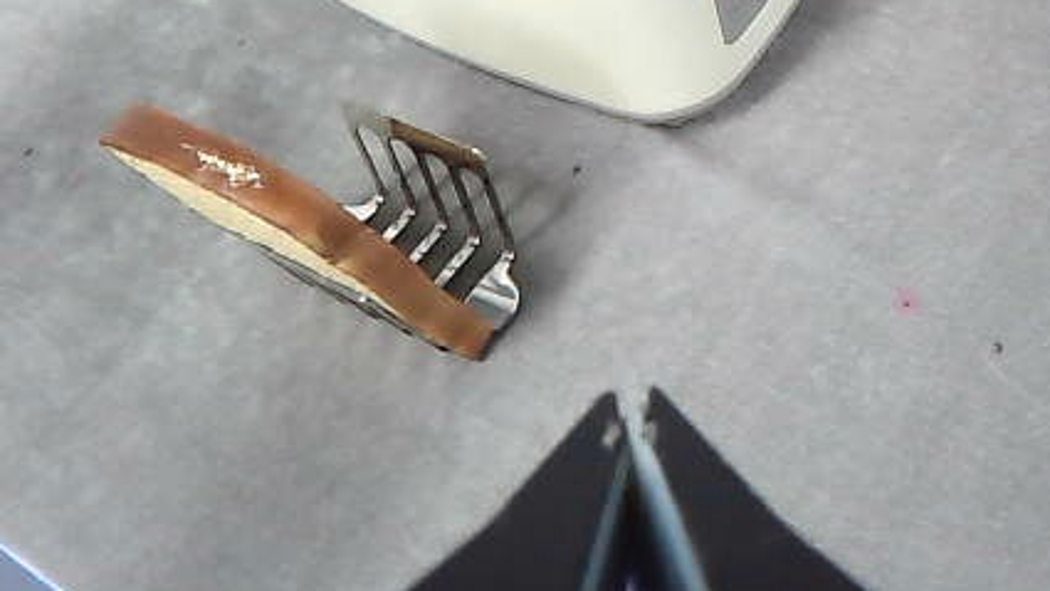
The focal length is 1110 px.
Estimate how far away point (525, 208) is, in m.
0.494
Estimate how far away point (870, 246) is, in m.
0.448
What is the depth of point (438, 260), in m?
0.488
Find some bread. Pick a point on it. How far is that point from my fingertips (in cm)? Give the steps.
Where the fingertips would meet: at (641, 471), depth ≈ 12.3 cm
Bread: at (213, 171), depth ≈ 35.0 cm
Ahead = object depth - fingertip depth = 35.0 - 12.3 = 22.7 cm
Right of the fingertips ≈ -13.2 cm
Down from the fingertips ≈ -4.0 cm
Total distance = sqrt(ahead^2 + right^2 + down^2) = sqrt(22.7^2 + (-13.2)^2 + (-4.0)^2) = 26.6 cm
